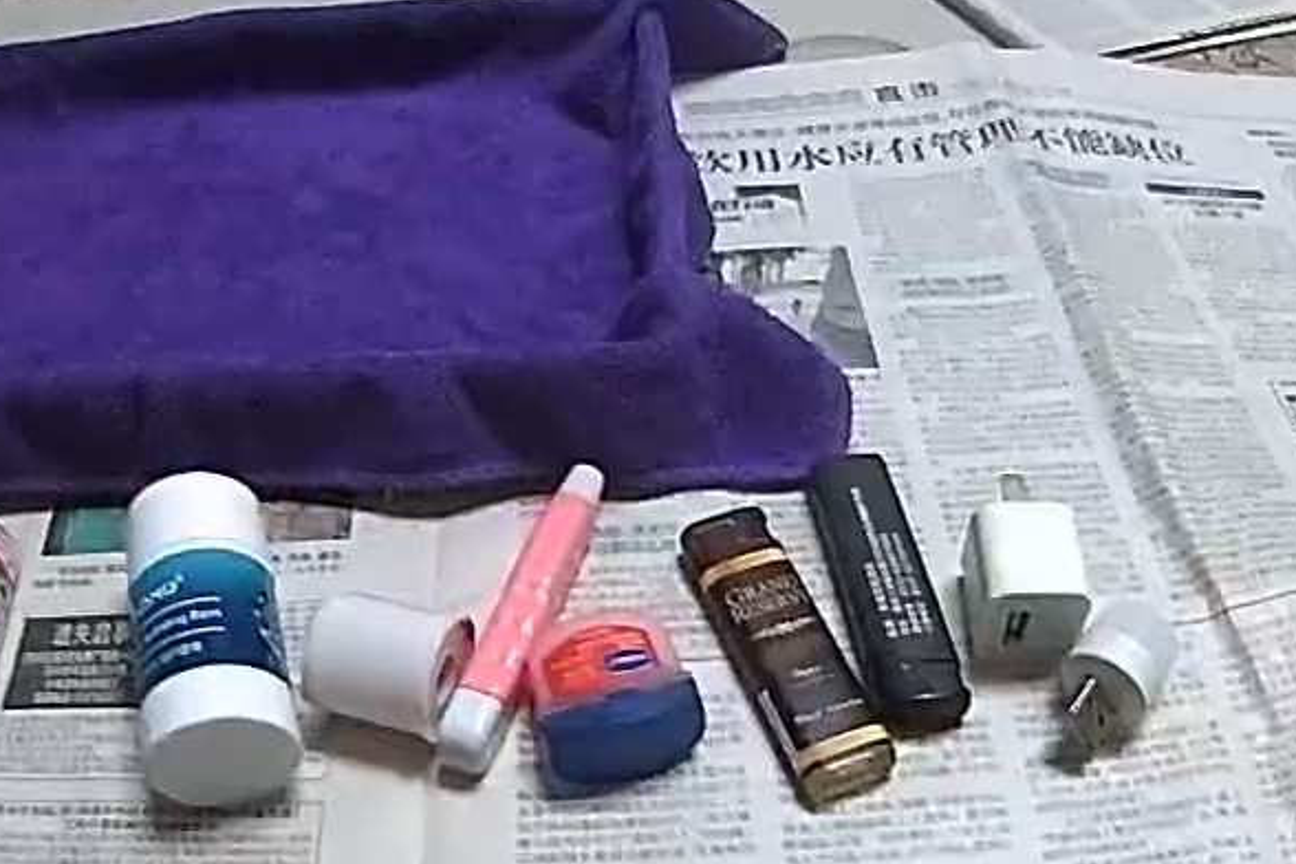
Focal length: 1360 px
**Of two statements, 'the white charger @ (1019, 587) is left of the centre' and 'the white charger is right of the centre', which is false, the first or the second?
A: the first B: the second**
A

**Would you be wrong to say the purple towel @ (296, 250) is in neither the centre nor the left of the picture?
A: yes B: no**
A

